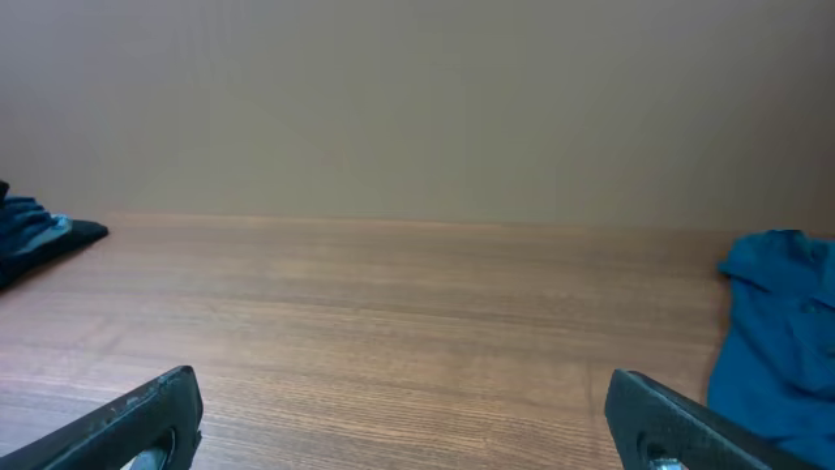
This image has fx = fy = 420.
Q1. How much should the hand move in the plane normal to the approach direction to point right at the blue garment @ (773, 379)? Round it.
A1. 27 centimeters right / 16 centimeters down.

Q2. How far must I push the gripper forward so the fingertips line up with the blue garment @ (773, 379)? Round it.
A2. 17 centimeters.

